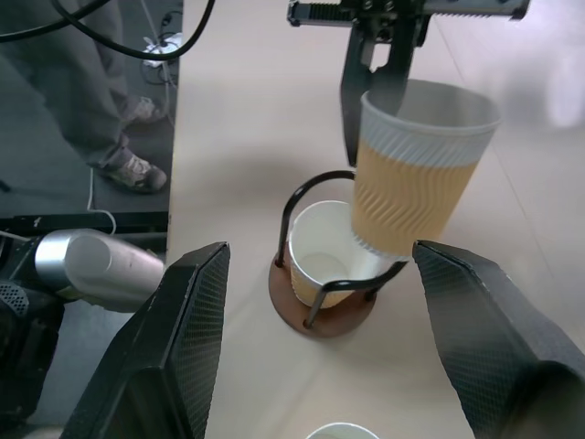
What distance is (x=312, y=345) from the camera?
32.2cm

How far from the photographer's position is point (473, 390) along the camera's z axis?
0.232 feet

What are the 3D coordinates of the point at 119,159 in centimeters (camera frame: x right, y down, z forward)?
(-54.9, -19.4, 116.7)

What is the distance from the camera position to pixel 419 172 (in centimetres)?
17.0

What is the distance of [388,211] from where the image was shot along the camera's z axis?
0.635 feet

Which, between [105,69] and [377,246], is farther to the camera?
[105,69]

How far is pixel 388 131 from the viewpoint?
165mm

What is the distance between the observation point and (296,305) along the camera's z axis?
0.332 meters

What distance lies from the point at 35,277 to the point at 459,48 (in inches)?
25.06

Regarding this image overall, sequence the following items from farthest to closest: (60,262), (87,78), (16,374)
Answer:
(87,78)
(60,262)
(16,374)

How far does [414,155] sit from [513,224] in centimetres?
30.7

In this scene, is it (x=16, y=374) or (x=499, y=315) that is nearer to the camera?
(x=499, y=315)

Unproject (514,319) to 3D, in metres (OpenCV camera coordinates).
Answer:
(0.040, 0.018, 0.063)

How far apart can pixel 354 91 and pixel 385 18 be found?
37 mm

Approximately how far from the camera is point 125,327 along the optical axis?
64mm

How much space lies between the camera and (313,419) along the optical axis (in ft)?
0.966

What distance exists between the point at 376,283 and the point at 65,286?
1.099ft

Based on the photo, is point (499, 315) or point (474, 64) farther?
point (474, 64)

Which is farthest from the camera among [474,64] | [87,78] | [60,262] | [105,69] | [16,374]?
[105,69]

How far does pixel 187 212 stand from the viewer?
1.225 feet

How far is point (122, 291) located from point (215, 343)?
453 millimetres

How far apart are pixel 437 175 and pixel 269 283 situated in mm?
209

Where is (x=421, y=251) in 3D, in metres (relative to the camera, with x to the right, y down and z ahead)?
(0.037, 0.009, 0.099)
